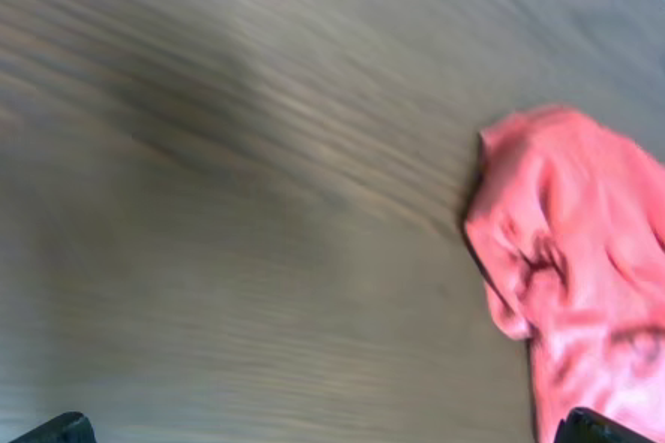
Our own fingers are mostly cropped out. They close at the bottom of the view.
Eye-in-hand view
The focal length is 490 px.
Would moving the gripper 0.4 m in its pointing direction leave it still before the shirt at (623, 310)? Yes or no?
No
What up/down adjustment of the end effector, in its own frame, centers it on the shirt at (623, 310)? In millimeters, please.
It's 128 mm down.
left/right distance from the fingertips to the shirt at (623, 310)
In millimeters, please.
234 mm to the right, approximately.
